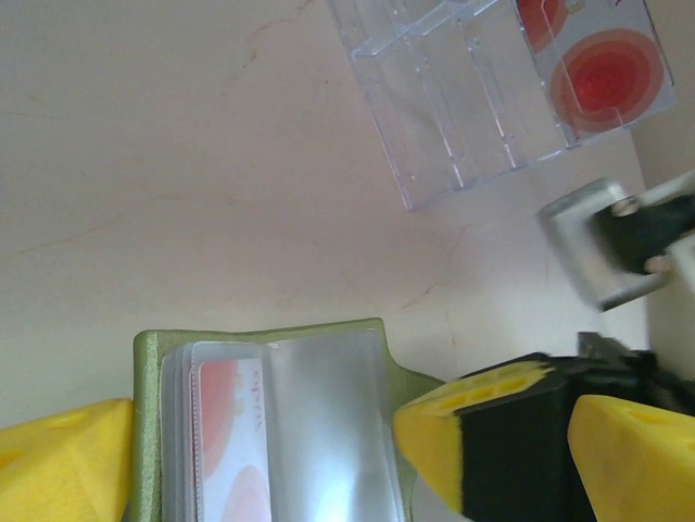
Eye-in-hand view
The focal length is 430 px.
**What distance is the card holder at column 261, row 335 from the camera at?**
About 17.7 centimetres from the camera.

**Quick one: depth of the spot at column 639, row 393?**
Depth: 13.6 centimetres.

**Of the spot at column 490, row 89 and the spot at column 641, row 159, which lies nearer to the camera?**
The spot at column 490, row 89 is closer to the camera.

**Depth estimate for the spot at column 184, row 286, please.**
Roughly 16.3 centimetres from the viewpoint.

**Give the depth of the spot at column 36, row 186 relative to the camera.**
Somewhere near 14.0 centimetres.

